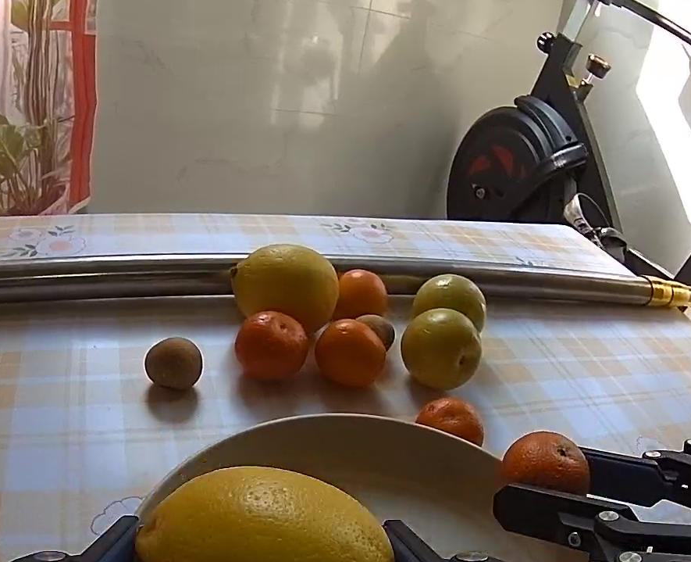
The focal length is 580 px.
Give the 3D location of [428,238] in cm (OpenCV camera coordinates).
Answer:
(7.8, -4.1, 55.0)

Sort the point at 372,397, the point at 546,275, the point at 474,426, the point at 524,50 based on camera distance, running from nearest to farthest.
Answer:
the point at 474,426 < the point at 372,397 < the point at 546,275 < the point at 524,50

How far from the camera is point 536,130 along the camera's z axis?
126.7 centimetres

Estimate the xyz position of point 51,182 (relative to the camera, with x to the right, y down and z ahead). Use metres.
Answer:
(-0.556, -0.211, 1.022)

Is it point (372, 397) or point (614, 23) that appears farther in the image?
point (614, 23)

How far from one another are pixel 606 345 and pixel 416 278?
169 mm

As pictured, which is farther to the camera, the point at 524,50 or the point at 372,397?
the point at 524,50

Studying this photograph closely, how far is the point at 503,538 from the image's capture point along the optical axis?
232 mm

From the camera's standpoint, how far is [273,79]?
4.584ft

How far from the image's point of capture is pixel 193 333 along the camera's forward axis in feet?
1.099

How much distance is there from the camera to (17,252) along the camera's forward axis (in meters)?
0.384

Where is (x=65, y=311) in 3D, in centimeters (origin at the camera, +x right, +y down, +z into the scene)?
(-16.9, 1.4, 32.7)

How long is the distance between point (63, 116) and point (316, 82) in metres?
0.658

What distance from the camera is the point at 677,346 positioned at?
0.477m

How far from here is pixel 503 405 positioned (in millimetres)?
338

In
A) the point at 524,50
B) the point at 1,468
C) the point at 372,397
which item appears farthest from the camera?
the point at 524,50

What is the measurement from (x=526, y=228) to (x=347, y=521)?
0.597 metres

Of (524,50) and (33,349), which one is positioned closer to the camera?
(33,349)

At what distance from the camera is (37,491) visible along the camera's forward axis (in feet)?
0.685

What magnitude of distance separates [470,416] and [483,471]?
0.033m

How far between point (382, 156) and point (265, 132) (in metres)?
0.344

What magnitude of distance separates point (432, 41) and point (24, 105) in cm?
105.3

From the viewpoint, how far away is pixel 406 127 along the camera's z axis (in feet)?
5.239
